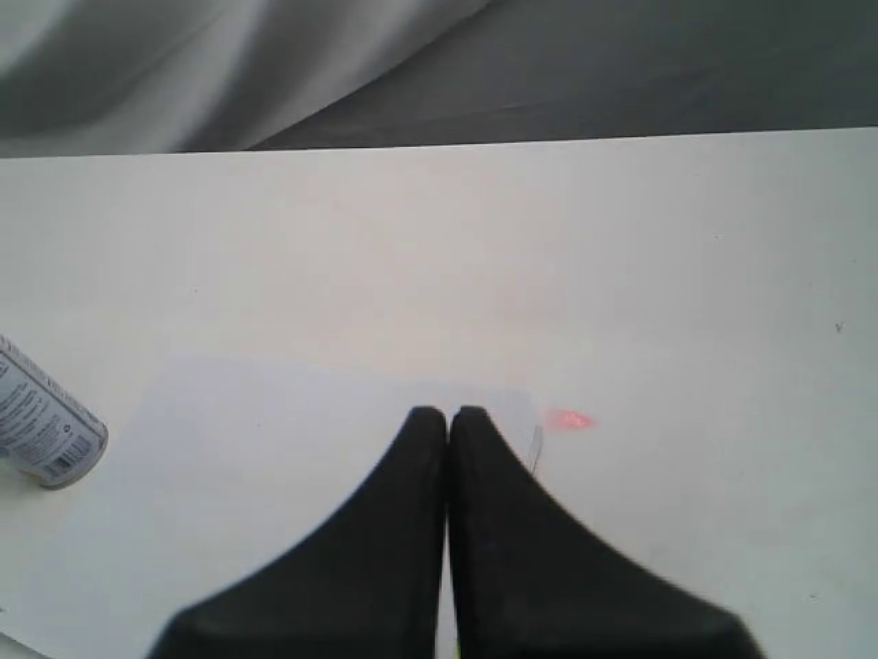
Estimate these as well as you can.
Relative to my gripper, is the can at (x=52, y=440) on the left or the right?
Left

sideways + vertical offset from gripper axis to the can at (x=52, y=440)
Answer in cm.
Left 26.6 centimetres, then down 18.2 centimetres

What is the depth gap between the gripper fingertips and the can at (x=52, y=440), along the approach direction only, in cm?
31.3 centimetres

